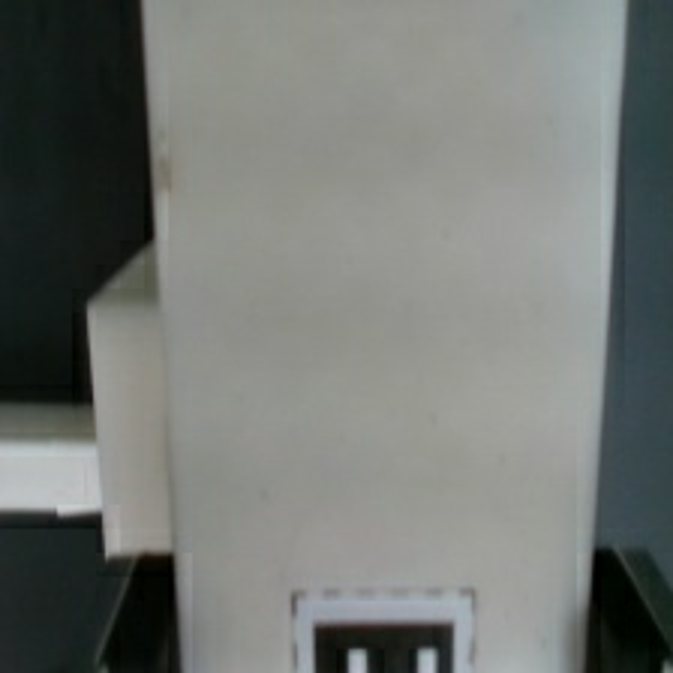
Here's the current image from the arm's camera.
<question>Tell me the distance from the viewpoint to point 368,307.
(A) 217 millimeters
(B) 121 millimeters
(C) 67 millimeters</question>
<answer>(C)</answer>
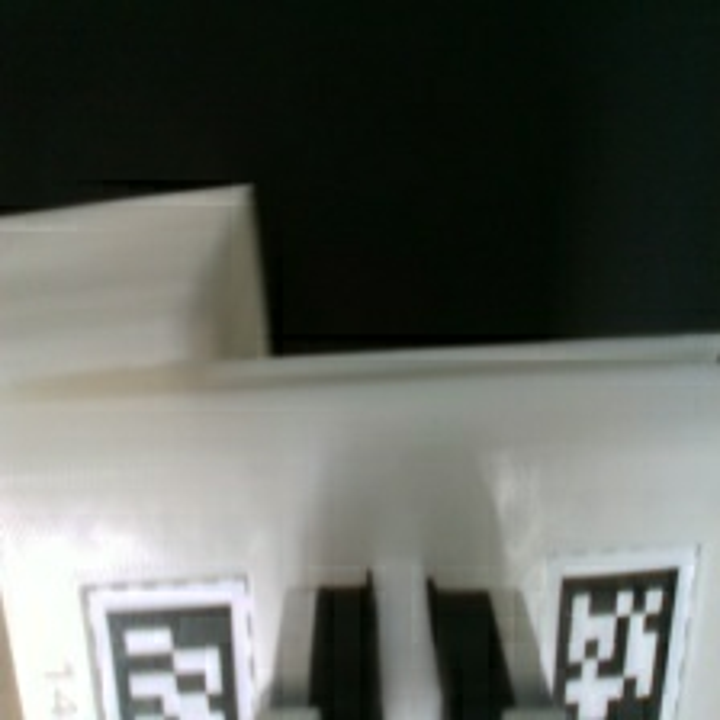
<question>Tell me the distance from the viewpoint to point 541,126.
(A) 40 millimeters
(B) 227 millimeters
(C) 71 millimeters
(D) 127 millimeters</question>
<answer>(D)</answer>
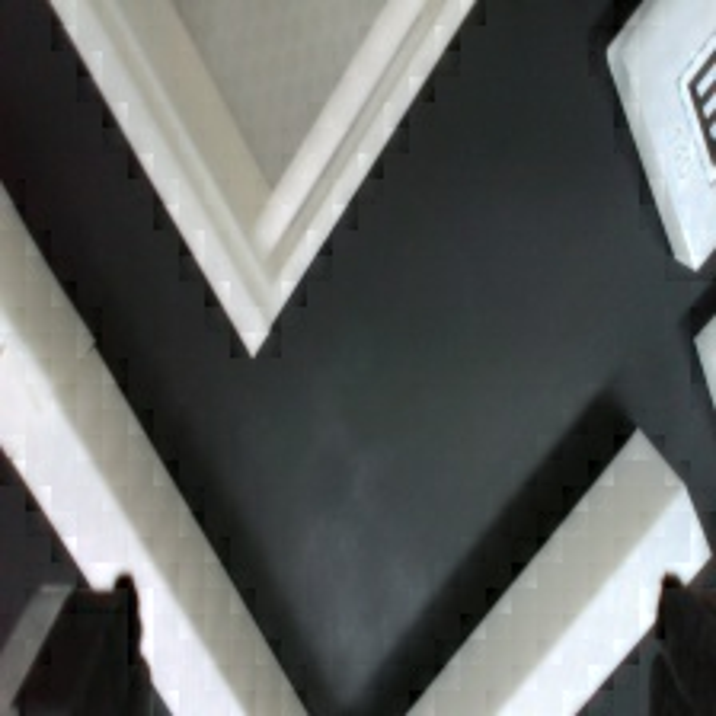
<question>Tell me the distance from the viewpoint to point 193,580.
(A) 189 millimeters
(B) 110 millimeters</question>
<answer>(A)</answer>
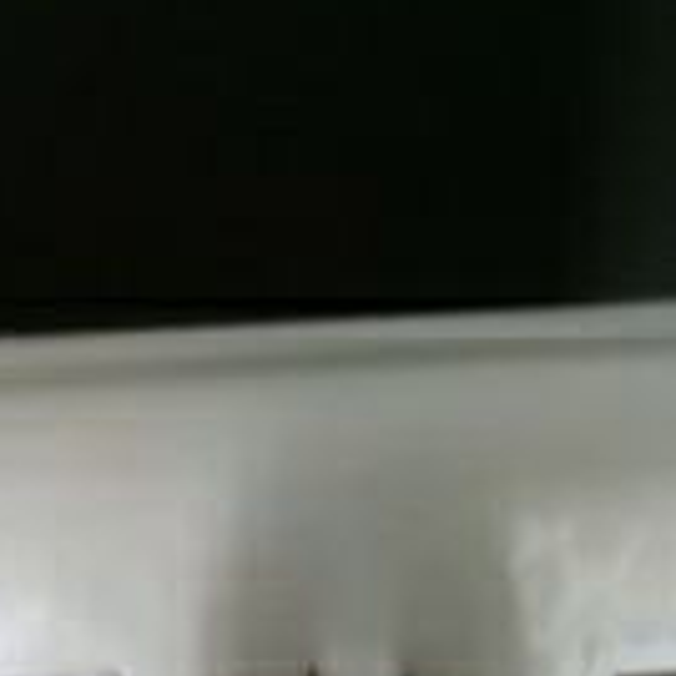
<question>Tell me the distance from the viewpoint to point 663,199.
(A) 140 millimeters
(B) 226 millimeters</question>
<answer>(A)</answer>
